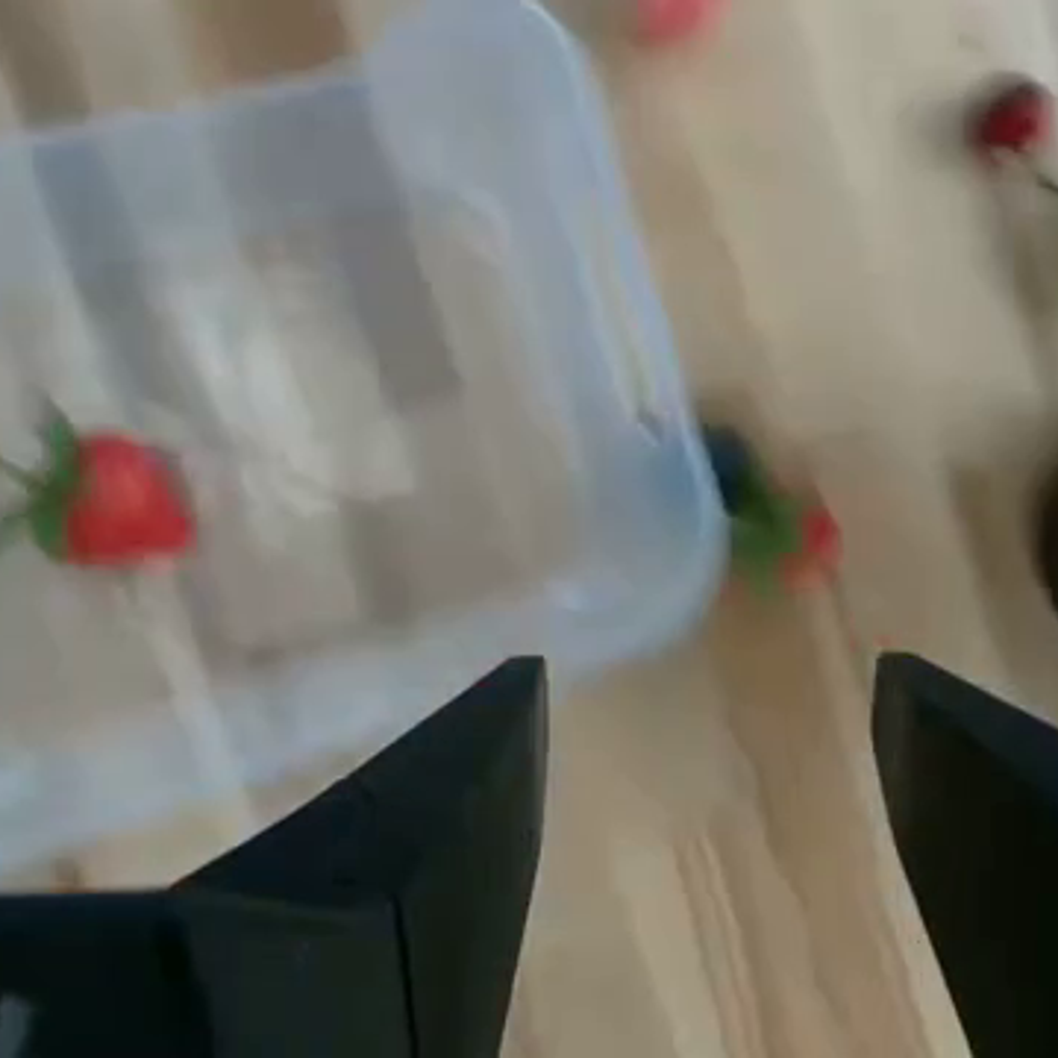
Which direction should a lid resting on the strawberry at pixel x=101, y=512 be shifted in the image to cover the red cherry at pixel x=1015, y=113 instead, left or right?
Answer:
right
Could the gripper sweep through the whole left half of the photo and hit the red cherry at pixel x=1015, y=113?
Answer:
no
